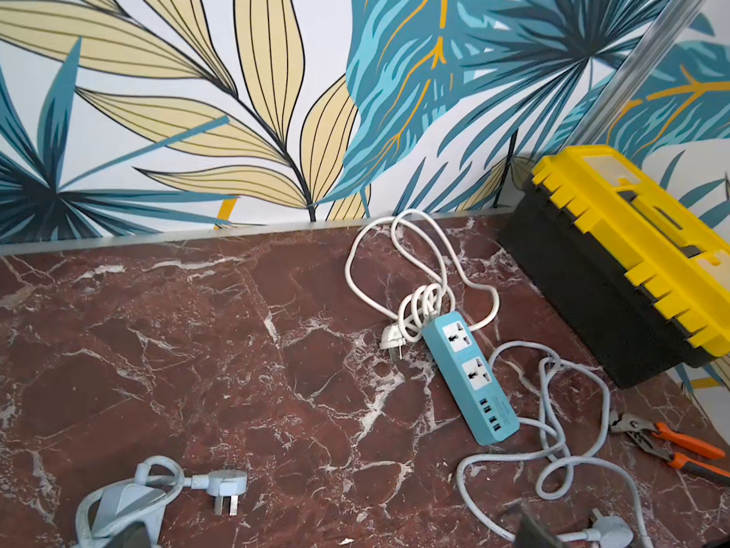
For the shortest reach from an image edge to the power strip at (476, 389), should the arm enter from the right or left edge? right
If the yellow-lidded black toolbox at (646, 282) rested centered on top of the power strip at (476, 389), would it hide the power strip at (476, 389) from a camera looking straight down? yes
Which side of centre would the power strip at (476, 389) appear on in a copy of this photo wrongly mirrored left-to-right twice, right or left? right
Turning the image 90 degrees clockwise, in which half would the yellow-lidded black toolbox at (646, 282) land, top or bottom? bottom
